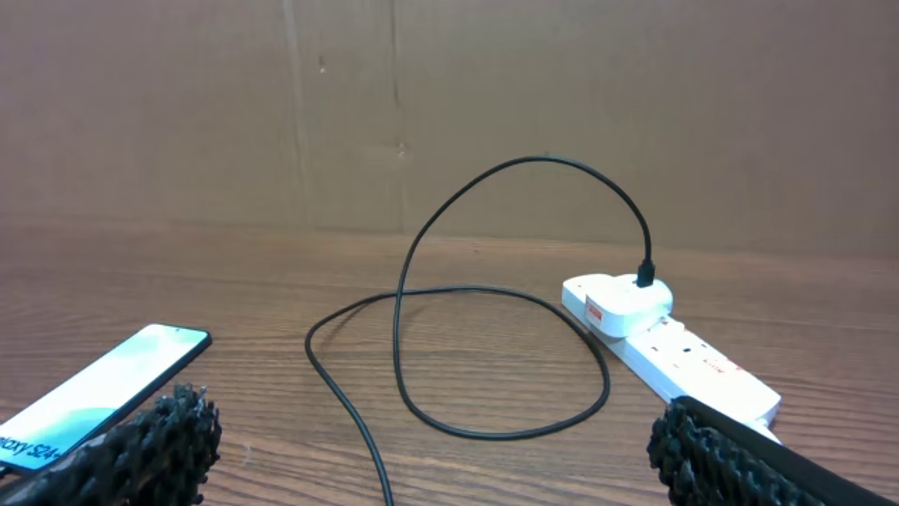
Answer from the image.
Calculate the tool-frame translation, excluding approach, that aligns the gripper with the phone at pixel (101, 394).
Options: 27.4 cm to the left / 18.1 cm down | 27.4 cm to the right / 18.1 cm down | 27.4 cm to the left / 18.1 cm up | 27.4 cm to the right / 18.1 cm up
27.4 cm to the left / 18.1 cm down
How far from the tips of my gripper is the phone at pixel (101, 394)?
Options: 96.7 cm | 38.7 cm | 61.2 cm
38.7 cm
